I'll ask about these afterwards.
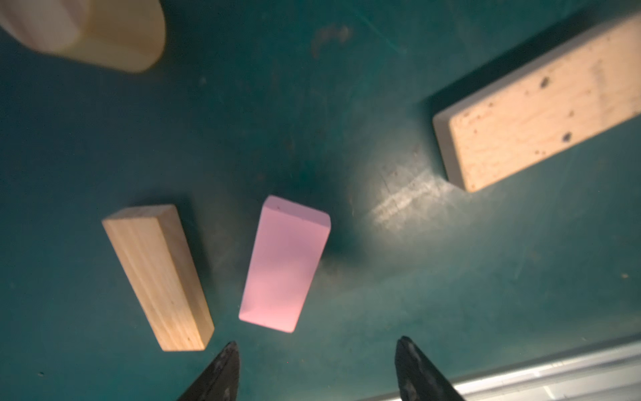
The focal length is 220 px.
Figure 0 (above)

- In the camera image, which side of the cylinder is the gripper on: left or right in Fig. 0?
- right
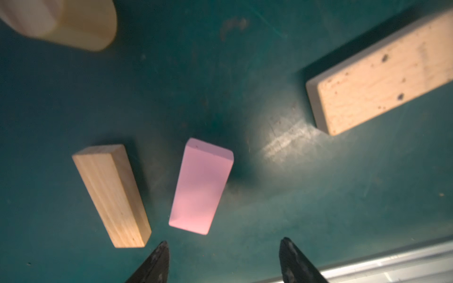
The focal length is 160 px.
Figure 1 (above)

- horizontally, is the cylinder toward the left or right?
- left
